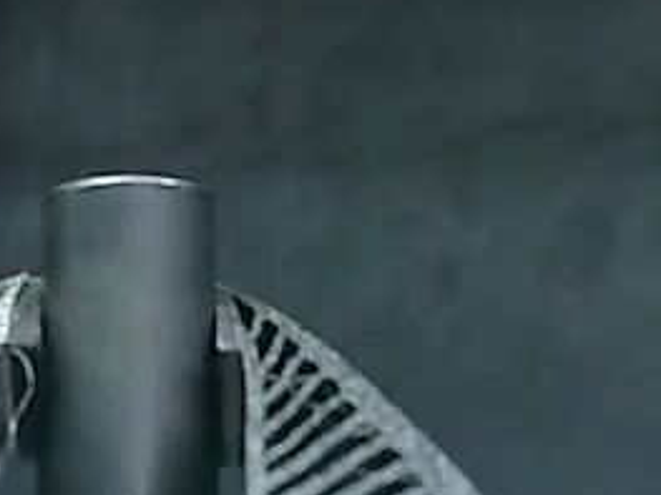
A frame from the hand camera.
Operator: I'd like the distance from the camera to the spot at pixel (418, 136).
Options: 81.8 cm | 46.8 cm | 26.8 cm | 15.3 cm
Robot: 26.8 cm
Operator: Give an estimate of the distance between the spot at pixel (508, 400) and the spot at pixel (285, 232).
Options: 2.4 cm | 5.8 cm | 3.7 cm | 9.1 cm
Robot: 5.8 cm
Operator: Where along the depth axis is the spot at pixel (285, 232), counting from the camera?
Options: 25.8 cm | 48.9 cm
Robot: 25.8 cm
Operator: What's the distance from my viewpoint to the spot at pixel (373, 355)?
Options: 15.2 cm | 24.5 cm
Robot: 24.5 cm
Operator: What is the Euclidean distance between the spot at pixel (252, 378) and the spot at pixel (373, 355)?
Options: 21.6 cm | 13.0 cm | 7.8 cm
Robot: 13.0 cm
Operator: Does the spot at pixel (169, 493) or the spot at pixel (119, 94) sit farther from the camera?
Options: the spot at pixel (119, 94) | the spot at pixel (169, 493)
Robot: the spot at pixel (119, 94)
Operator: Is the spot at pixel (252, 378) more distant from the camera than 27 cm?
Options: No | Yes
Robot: No
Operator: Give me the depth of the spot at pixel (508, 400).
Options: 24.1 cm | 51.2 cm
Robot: 24.1 cm
